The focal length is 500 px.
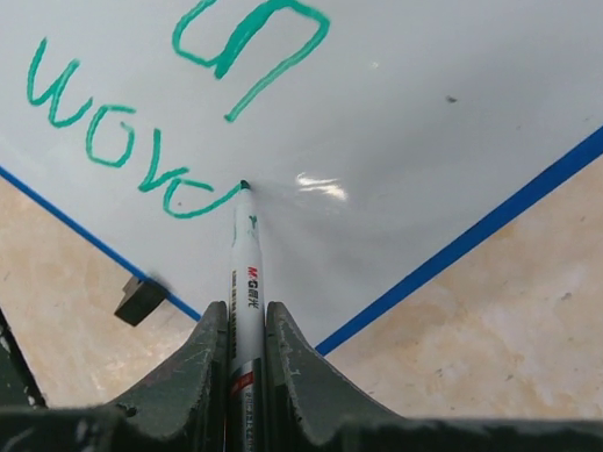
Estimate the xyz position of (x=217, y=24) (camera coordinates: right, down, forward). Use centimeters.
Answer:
(-2.5, -5.9, 14.8)

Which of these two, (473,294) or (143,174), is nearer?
(143,174)

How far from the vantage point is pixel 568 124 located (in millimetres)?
126

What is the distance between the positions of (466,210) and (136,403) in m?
0.11

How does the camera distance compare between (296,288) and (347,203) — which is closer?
(347,203)

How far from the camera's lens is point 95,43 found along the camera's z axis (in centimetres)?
16.9

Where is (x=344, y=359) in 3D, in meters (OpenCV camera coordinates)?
(0.024, 0.077, 0.288)

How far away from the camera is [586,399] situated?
30.3 cm

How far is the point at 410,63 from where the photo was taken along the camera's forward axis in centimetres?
13.1

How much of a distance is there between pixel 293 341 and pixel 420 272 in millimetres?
79

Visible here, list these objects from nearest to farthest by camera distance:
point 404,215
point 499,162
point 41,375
point 499,162, point 404,215, point 41,375

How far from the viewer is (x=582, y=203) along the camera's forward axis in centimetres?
28.6

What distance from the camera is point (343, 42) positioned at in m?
0.14

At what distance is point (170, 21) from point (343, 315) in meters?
0.12

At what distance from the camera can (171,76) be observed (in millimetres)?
165

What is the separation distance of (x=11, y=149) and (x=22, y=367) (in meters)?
0.13

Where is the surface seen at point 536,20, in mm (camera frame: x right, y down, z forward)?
(51, -45, 115)

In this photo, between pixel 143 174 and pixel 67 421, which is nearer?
pixel 67 421

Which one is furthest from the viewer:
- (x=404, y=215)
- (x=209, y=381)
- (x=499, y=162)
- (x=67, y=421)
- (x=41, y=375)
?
(x=41, y=375)

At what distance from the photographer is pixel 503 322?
0.959 feet

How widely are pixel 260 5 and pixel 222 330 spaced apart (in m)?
0.09

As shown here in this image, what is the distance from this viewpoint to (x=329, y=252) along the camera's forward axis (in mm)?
182

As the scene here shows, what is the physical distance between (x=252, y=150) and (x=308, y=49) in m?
0.04
